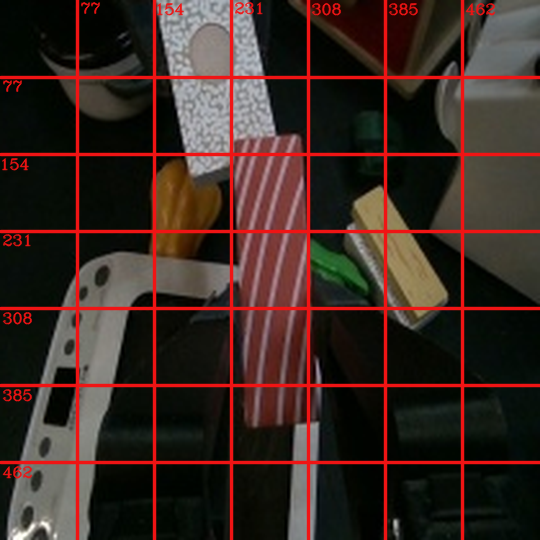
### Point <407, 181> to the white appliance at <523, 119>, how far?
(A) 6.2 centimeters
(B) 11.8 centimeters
B

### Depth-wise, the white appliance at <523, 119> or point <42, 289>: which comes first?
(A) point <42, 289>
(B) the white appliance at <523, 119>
B

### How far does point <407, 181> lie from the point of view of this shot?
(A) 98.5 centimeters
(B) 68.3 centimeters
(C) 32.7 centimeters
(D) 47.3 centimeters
C

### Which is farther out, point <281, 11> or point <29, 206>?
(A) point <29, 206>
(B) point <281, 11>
B

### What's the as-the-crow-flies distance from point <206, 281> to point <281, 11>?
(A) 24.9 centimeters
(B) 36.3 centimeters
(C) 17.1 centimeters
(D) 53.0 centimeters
A

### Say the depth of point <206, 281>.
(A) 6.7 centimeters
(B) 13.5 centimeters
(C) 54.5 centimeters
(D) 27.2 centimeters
D

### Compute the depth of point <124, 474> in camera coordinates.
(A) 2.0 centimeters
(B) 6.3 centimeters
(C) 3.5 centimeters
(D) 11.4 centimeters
B

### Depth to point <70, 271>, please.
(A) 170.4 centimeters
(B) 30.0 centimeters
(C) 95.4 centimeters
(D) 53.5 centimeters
B

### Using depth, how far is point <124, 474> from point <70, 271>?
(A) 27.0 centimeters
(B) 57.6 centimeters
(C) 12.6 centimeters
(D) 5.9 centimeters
A

